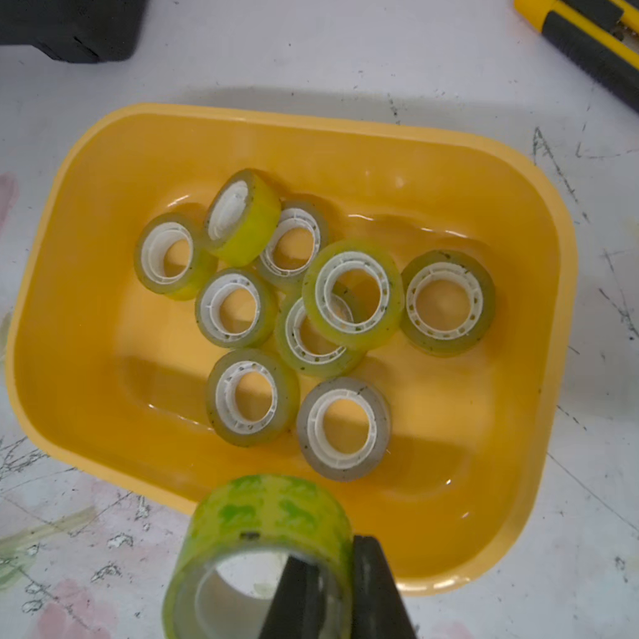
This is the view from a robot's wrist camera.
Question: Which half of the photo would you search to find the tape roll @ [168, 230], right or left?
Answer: Left

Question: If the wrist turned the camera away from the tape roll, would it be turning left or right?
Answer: Right

